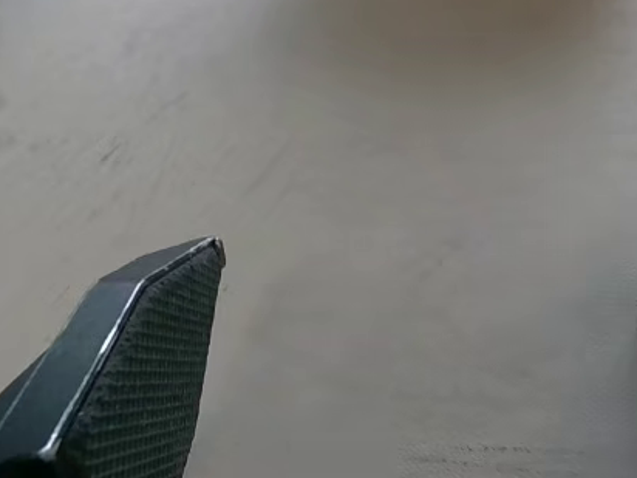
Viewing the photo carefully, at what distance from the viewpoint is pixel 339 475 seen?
9.7 centimetres

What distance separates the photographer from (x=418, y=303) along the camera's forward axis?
0.11 metres

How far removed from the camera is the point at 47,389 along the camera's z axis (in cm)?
6.4

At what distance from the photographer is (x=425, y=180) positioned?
0.12 m

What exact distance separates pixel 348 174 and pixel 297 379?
4.8cm

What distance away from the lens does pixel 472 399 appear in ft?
0.32

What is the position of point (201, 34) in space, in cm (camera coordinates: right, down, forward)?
(-3.7, -6.4, 19.3)

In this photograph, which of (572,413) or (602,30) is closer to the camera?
(572,413)

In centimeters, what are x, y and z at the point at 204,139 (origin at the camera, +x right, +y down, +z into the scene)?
(-2.9, -2.6, 16.0)

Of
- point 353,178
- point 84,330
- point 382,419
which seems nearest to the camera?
point 84,330

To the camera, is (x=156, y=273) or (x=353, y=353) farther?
(x=353, y=353)

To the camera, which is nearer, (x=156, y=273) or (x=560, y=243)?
(x=156, y=273)

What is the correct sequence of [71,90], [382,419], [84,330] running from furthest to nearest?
[71,90] → [382,419] → [84,330]

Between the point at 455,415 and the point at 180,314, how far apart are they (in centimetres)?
4.6

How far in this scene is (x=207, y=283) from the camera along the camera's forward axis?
0.10 meters

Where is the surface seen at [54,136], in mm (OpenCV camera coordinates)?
(-76, -30, 184)

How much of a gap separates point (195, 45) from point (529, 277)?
0.432 ft

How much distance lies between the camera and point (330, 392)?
10.5 centimetres

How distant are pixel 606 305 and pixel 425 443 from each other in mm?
38

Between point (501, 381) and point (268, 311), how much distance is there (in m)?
0.04

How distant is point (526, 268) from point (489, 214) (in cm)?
1.4

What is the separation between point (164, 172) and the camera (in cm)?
15.8

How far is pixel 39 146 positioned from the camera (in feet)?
0.60
